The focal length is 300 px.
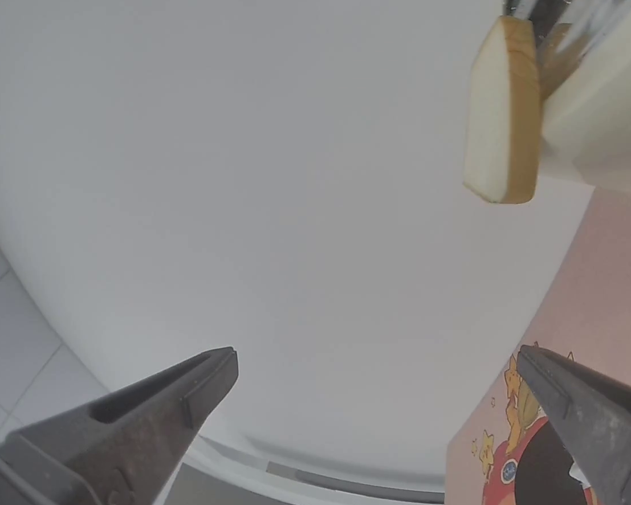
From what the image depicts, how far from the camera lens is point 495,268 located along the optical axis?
0.32m

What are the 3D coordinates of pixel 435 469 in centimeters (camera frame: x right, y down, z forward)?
(40.3, 84.3, 94.3)

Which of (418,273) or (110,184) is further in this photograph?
(110,184)

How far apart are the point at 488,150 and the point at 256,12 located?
0.874 ft

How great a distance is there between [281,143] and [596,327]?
38.1cm

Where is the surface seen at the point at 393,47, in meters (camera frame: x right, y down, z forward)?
(0.062, -0.179, 0.213)

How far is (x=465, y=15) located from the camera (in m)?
0.17

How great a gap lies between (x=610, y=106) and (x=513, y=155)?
42mm

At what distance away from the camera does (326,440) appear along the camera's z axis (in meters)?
0.95

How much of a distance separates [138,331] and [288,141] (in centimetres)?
81.1

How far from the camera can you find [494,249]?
0.30 m

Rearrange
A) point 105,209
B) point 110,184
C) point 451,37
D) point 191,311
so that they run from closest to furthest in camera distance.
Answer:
point 451,37, point 110,184, point 105,209, point 191,311

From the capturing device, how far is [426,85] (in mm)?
224

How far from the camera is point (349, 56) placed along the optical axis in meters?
0.23

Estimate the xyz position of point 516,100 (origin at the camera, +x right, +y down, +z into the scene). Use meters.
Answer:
(0.069, -0.052, 0.078)

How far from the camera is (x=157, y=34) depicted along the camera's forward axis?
280 mm

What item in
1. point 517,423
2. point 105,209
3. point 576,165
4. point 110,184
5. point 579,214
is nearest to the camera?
point 576,165

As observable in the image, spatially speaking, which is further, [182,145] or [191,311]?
[191,311]

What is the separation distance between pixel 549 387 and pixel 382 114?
25.6 cm

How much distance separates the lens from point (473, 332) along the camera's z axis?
40.5 centimetres

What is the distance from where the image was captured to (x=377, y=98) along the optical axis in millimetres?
248

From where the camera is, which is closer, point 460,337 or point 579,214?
point 579,214

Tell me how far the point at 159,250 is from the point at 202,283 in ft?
0.32
